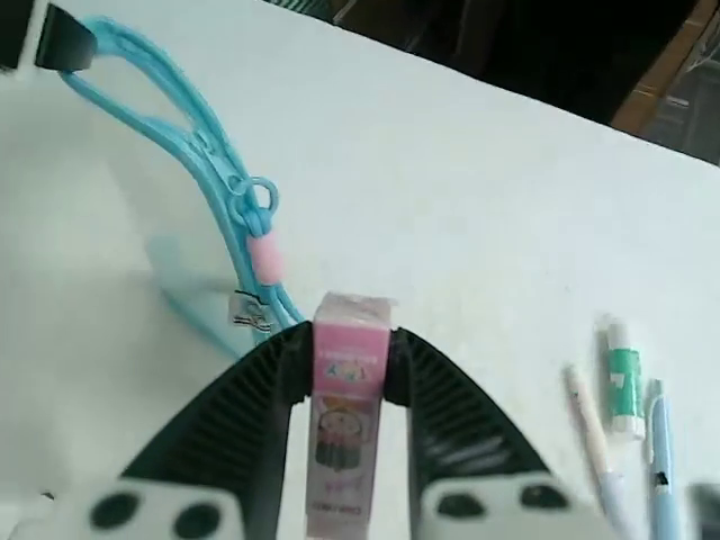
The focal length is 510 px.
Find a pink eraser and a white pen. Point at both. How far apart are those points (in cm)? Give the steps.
Pink eraser: at (345, 432), depth ≈ 13.4 cm
White pen: at (591, 444), depth ≈ 34.9 cm
Offset across the image ≈ 17.5 cm
Depth offset = 34.9 − 13.4 = 21.5 cm
Distance = √(offset across the image² + depth offset²) = √(17.5² + 21.5²) = 27.7 cm
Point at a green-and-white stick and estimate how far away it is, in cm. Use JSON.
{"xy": [621, 388], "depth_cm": 36.1}
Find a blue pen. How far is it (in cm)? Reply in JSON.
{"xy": [664, 474], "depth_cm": 34.1}
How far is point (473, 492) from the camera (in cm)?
7.7
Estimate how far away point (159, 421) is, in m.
0.352
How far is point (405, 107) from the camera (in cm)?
50.1
